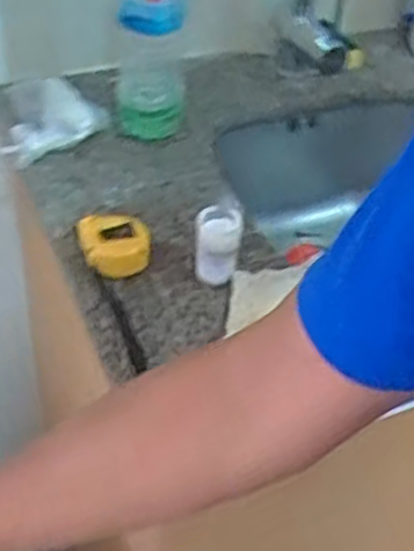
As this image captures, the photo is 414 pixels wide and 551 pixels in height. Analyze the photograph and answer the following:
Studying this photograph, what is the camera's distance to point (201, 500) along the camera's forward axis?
1.496 ft

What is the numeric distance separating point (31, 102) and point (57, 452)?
54.5 centimetres

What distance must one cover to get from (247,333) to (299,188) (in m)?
0.672

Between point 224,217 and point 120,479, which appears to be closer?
point 120,479

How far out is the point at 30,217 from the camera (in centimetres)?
81.8

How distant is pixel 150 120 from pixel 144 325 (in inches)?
11.82

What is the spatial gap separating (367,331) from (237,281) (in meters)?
0.382

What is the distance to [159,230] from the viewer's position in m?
0.787

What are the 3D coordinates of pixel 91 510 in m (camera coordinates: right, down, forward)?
(-0.068, 0.137, 0.465)

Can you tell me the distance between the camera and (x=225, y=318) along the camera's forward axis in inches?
27.50

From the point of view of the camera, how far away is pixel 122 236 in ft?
2.393

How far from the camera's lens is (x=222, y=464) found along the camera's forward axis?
0.434 metres

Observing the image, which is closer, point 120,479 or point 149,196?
point 120,479

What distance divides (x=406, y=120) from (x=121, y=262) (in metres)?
0.581

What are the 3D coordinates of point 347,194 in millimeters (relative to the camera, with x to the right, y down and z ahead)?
(203, -117, 1123)

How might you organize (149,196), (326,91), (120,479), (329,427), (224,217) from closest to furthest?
(329,427), (120,479), (224,217), (149,196), (326,91)

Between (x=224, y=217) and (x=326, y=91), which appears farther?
(x=326, y=91)

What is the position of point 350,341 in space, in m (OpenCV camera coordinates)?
(0.065, 0.030, 0.352)

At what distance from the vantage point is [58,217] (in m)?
0.785

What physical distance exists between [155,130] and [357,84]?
306 mm

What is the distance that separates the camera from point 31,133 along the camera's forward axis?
87.6 cm

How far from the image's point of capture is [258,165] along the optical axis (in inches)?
40.20

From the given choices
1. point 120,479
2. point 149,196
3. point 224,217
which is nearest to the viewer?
point 120,479
